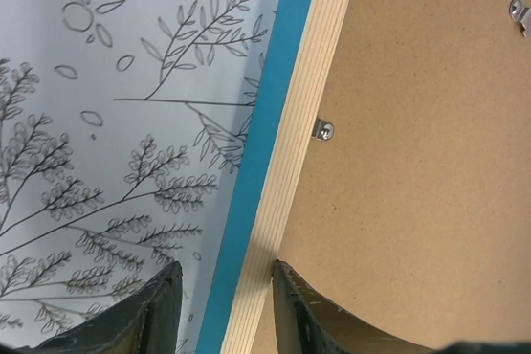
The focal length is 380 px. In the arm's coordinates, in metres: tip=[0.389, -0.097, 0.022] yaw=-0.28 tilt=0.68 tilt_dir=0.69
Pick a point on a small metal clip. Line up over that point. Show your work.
Small metal clip: at (517, 16)
Going straight down, the gripper lands at: (225, 273)
Offset right in the image ~ 0.149 m
Offset up in the image ~ 0.103 m
Image right, in the arm's axes = (cos(yaw), sin(yaw)) = (cos(-0.28), sin(-0.28)) = (0.961, -0.276)
Image up, in the arm's axes = (-sin(yaw), cos(yaw)) = (0.276, 0.961)
Move = offset right * image right + offset up * image up = 0.149 * (0.961, -0.276) + 0.103 * (0.276, 0.961) = (0.172, 0.058) m
Target = tip + move = (0.389, -0.097) + (0.172, 0.058) = (0.561, -0.039) m
Length of the move = sqrt(0.172**2 + 0.058**2) = 0.182 m
Already lined up (within 0.02 m)? 0.182 >= 0.02, so no
